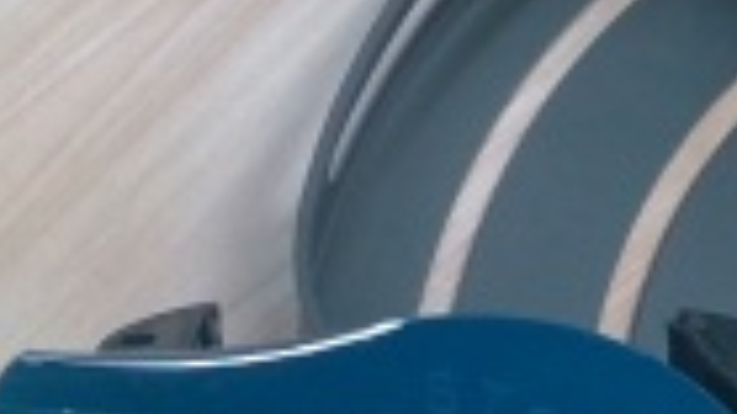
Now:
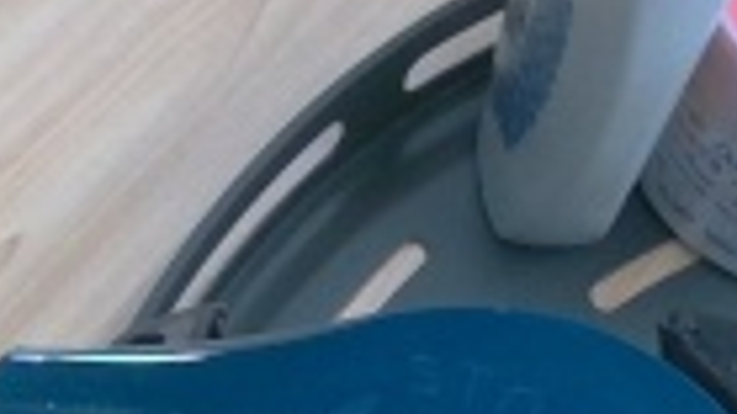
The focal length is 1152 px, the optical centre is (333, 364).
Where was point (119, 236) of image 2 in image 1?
out of view
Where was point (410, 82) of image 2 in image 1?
out of view
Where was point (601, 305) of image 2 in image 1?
out of view
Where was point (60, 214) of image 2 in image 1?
out of view
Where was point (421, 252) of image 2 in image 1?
out of view
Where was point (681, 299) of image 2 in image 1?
out of view
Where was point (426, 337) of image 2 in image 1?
on the gripper
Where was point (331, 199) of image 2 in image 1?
out of view
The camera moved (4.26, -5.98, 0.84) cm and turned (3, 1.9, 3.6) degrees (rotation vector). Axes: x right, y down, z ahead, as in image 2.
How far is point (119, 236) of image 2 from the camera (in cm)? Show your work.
Same point in image 1: out of view, so can't triangulate
Depth ≈ 29.0 cm
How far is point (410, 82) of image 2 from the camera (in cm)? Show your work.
Same point in image 1: out of view, so can't triangulate
Depth ≈ 28.8 cm
